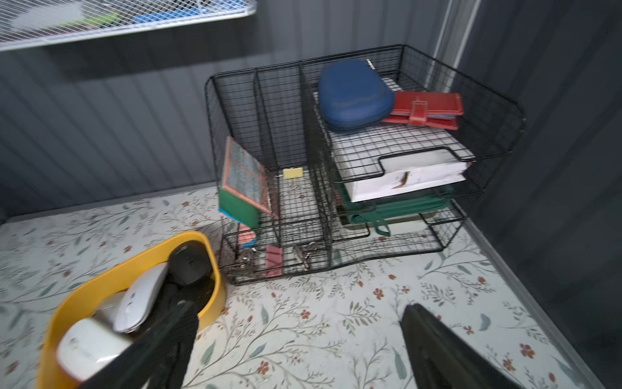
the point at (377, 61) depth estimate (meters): 0.461
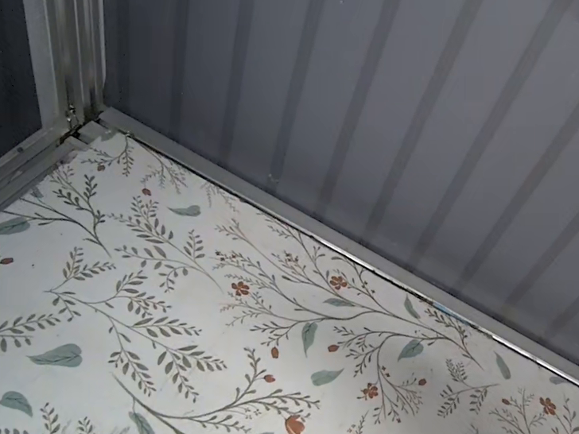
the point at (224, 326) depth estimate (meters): 0.461
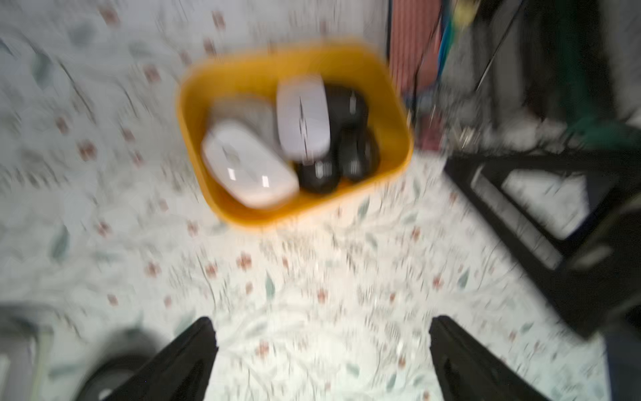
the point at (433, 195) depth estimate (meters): 0.358
